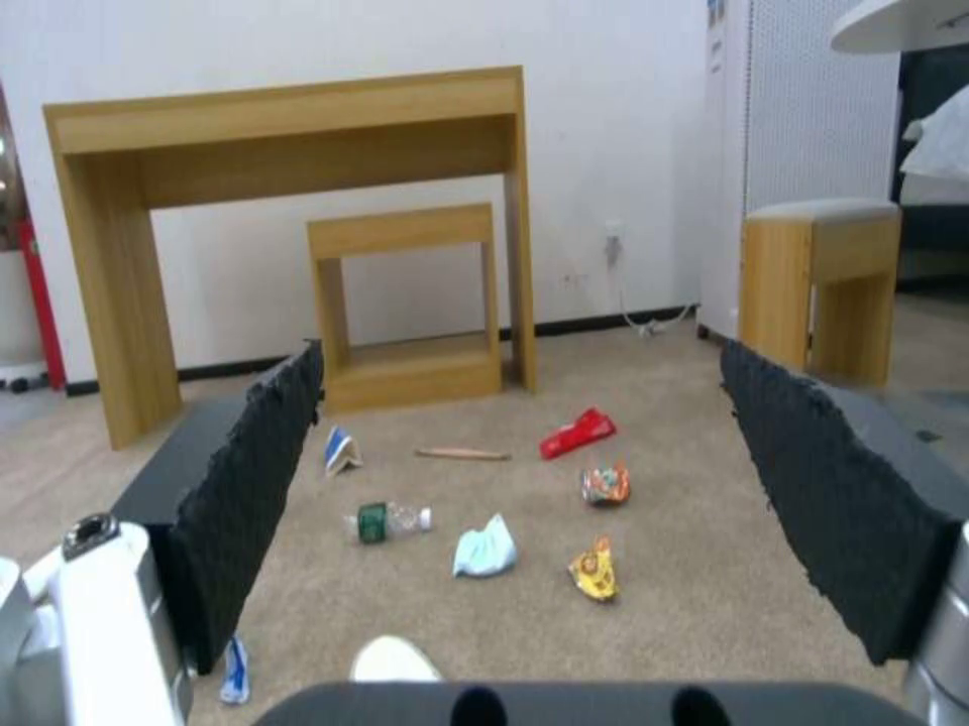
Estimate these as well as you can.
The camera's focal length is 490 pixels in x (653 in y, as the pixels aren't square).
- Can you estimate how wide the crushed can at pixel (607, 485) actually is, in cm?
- 9.9cm
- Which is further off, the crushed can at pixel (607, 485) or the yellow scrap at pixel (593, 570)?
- the crushed can
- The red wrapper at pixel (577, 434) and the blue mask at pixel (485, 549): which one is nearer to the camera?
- the blue mask
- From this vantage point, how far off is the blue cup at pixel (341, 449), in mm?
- 1248mm
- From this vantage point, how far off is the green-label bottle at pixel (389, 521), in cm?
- 99.2cm
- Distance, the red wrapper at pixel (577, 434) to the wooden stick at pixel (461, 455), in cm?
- 30.4cm
